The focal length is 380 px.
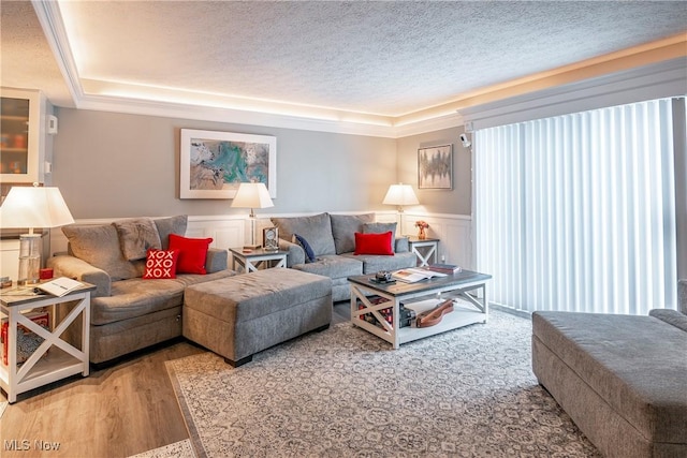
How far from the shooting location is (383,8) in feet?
8.15

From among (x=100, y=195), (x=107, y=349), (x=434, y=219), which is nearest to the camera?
(x=107, y=349)

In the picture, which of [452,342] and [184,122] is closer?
[452,342]

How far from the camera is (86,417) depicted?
218cm

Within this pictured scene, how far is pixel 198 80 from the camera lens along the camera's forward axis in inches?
157

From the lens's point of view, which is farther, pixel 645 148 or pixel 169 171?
pixel 169 171

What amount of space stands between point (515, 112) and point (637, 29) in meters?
1.30

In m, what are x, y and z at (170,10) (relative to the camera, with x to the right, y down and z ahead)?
(-1.13, -1.43, 2.50)

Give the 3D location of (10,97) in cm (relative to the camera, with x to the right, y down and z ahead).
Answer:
(-271, -107, 311)

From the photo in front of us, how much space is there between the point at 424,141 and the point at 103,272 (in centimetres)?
435

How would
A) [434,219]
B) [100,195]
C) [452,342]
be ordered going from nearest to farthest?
[452,342] < [100,195] < [434,219]

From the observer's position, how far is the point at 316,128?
17.8 feet

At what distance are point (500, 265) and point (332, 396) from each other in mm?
2857

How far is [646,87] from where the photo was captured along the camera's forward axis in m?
3.10

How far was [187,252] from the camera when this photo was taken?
3.80 m

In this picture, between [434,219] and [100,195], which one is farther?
[434,219]

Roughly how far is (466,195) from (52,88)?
4.46 meters

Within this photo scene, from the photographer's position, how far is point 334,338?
11.1ft

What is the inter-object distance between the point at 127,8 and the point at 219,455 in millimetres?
2715

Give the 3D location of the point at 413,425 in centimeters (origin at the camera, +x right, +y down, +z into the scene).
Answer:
(39, 108, 210)

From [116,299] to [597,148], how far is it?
14.0ft

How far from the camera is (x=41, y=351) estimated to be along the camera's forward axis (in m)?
2.45

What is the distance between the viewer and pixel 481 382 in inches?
102
